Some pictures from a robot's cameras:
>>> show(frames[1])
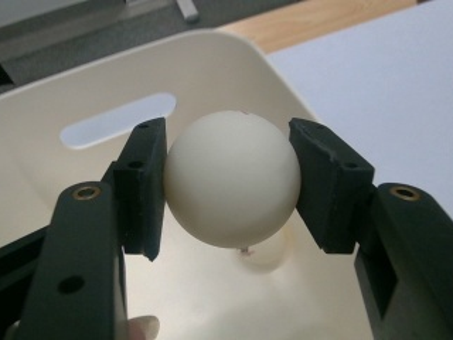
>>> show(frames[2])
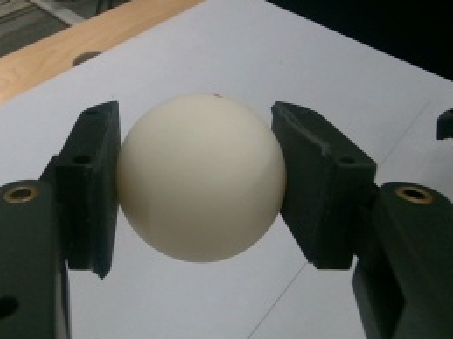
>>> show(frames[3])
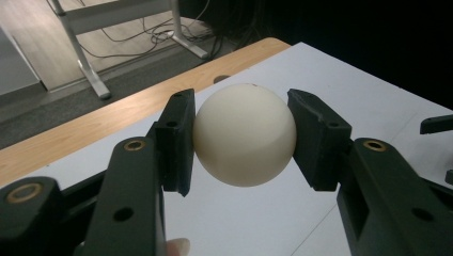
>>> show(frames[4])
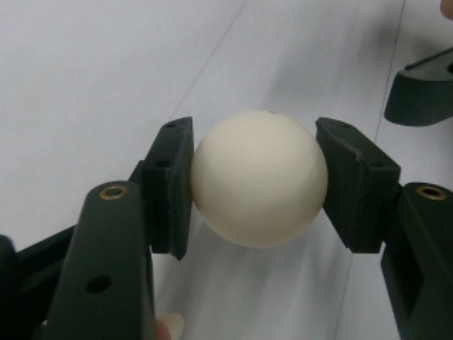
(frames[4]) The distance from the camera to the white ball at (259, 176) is 6.9 centimeters.
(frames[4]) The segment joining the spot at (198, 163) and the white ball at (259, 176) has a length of 1.9 centimeters.
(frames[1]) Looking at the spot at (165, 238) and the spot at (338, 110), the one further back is the spot at (338, 110).
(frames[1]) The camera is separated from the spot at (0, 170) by 19.3 centimeters.
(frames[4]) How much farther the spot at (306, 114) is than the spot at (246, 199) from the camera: 8.3 centimeters.
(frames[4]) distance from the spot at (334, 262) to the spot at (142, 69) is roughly 12.2 centimeters
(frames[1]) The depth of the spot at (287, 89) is 15.5 centimeters.
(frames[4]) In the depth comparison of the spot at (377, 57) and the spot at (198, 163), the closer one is the spot at (198, 163).
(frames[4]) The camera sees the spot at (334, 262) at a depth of 12.0 centimeters.
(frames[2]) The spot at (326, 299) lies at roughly 26.8 centimeters from the camera.
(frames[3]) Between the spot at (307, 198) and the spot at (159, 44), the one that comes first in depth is the spot at (307, 198).
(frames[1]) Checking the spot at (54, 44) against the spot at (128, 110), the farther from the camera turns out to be the spot at (54, 44).
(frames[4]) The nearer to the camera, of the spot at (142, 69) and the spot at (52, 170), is the spot at (52, 170).
